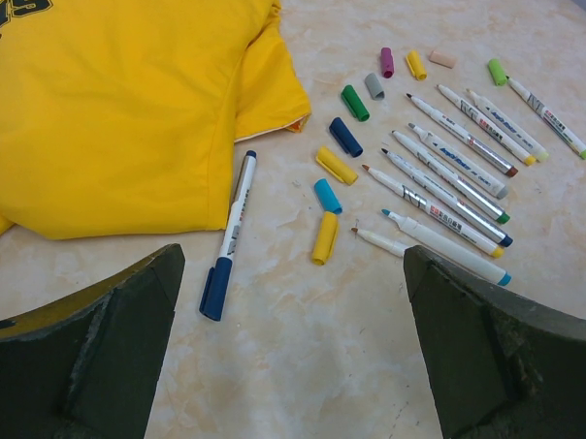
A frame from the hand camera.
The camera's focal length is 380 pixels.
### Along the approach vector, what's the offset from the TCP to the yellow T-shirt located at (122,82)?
161 mm

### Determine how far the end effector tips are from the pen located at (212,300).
112 mm

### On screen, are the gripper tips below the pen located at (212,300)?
no

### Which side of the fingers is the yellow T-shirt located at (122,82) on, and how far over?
left by 125 mm

